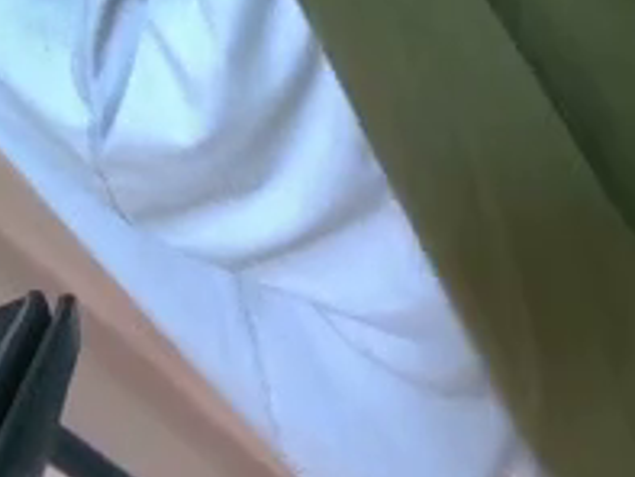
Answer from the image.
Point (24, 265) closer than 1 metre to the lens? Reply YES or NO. YES
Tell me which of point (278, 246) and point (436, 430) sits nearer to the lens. point (278, 246)
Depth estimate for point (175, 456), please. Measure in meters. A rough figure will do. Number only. 0.98
